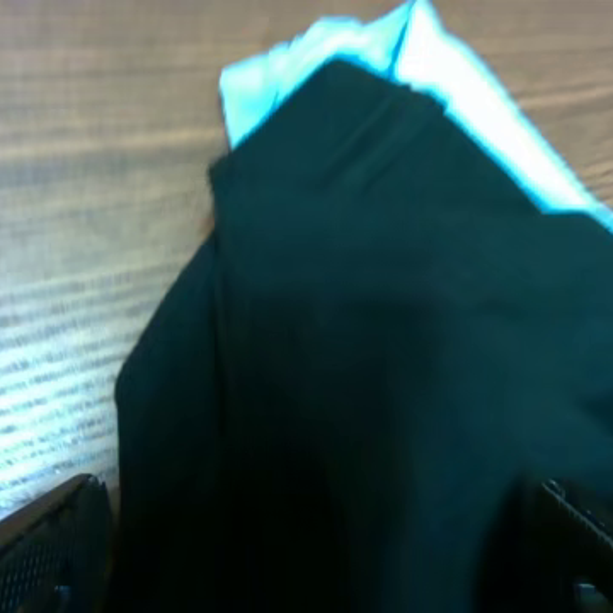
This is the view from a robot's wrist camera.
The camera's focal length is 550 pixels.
Q: In the approach direction, what's the distance between the fingertips and the cloth @ x=404, y=48?
A: Along where the gripper points, the separation between its tips and the cloth @ x=404, y=48 is 11.1 centimeters.
Q: After a 1.5 centimeters push forward along its pointing axis, is the end effector still shy of the black fabric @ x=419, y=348? (yes/no)
A: Yes
Q: need to line up on the black fabric, how much each way
A: Before approaching the black fabric, the arm must first move 2.1 centimeters to the right and 1.4 centimeters up.
Q: lateral offset of the cloth @ x=404, y=48 from the end effector's fingertips.
A: To line the gripper up with the cloth @ x=404, y=48, it needs to move 2.5 centimeters to the right.
Q: Given the wrist camera frame, should the end effector be moved up or down to point directly at the cloth @ x=404, y=48?
A: From the wrist cam's viewpoint, getting the tool on the cloth @ x=404, y=48 means going up.
